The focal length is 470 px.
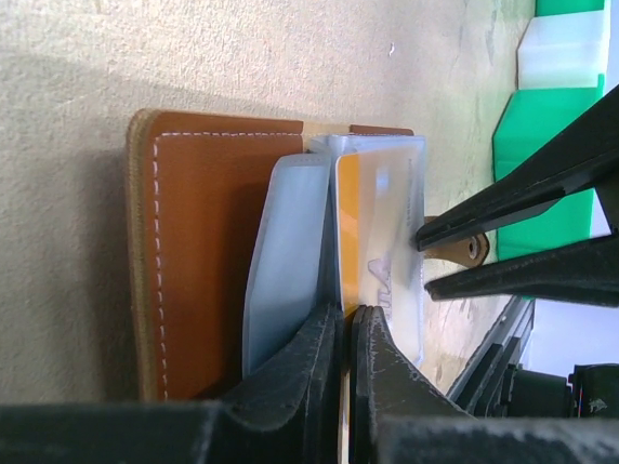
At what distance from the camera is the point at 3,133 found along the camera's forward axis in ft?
0.249

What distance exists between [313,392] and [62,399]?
4.4 centimetres

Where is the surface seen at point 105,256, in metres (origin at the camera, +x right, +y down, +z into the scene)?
(-0.037, 0.005, 0.092)

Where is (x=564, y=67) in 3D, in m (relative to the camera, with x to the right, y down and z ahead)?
(0.237, -0.154, 0.406)

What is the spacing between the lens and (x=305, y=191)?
11.4cm

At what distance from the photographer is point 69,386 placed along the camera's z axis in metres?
0.088

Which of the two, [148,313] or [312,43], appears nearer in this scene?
[148,313]

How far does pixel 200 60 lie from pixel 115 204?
0.123ft

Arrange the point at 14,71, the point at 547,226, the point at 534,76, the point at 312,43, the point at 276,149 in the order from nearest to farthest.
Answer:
the point at 14,71 < the point at 276,149 < the point at 312,43 < the point at 547,226 < the point at 534,76

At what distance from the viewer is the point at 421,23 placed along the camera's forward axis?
214mm

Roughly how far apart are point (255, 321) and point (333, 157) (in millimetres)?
48

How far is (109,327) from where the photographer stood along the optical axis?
93mm

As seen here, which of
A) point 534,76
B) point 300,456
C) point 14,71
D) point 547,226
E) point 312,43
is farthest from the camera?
point 534,76

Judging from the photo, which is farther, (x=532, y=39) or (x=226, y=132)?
(x=532, y=39)

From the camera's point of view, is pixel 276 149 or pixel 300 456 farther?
pixel 276 149

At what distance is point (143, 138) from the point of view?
0.081 meters

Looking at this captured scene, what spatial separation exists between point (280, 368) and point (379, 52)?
13.4cm

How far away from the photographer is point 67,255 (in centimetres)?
8.6

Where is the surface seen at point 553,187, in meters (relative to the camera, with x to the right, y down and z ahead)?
(0.078, -0.014, 0.140)

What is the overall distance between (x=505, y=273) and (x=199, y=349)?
0.323 ft

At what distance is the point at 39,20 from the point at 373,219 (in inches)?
3.82

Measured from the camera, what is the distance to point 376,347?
99mm

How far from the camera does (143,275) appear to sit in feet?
0.276
